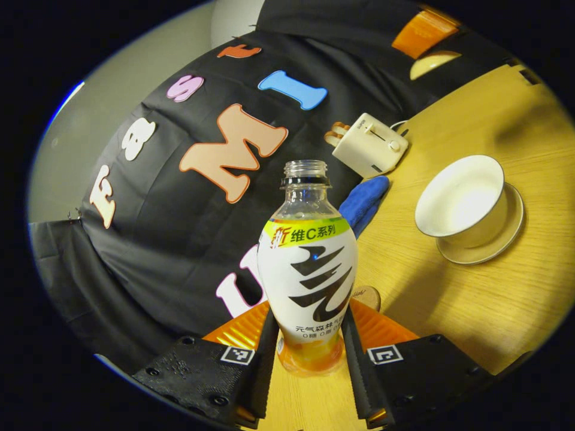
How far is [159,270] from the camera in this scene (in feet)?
1.951

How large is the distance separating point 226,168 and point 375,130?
0.491 meters

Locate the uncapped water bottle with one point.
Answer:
[308, 269]

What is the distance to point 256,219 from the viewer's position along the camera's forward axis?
2.084 feet

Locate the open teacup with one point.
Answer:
(462, 206)

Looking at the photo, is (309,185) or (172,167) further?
(172,167)

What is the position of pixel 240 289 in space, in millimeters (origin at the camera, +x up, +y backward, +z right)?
(-289, -609, -170)

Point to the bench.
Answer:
(466, 311)

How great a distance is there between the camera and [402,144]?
12.75 inches

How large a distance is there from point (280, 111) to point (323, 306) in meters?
0.750

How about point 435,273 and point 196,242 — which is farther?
point 196,242

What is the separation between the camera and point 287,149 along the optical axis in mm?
644

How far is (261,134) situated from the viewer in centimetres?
63.3

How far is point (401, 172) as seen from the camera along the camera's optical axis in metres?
0.324

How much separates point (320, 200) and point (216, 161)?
632mm

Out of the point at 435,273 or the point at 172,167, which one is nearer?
the point at 435,273

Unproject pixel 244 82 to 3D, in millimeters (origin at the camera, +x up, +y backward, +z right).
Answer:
(676, -654, -217)

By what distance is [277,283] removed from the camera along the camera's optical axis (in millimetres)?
83

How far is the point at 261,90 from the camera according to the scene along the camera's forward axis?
63.8 centimetres

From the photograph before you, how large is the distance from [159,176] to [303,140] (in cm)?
58.4
